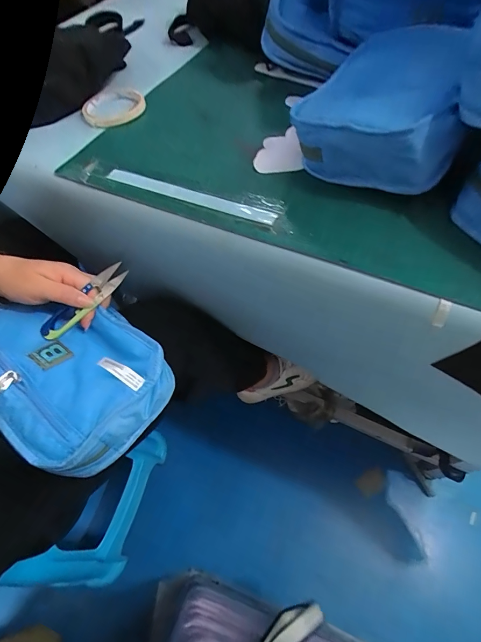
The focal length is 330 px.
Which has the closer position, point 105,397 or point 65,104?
point 105,397

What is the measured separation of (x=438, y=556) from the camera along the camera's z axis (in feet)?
2.674

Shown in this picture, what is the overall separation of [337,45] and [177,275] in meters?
0.379

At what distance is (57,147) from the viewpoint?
18.93 inches

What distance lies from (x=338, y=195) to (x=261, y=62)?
29.6cm

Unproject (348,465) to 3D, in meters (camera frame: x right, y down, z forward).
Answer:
(0.290, 0.387, 0.892)

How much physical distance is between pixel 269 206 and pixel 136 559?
88.2cm

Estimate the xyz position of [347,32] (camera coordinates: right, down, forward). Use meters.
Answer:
(0.139, -0.374, 0.433)

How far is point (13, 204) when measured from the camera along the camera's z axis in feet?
1.654

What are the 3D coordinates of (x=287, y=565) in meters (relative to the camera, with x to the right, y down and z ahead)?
(0.108, 0.569, 0.776)

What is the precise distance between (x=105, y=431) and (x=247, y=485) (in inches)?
25.59

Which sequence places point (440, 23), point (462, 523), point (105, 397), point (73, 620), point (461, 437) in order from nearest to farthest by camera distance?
point (105, 397) < point (440, 23) < point (461, 437) < point (73, 620) < point (462, 523)

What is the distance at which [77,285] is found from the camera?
1.256 ft

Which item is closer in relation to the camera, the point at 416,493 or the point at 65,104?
the point at 65,104

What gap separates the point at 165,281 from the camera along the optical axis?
0.522m

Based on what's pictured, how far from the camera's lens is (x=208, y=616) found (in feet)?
1.893

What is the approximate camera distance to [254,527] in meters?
0.830

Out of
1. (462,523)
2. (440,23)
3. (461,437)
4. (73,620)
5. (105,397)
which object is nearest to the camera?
(105,397)

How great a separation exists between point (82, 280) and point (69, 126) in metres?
0.252

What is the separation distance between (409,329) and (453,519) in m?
0.800

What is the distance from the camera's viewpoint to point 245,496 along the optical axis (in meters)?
0.862

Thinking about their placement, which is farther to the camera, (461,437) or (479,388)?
(461,437)

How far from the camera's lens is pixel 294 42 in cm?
45.0
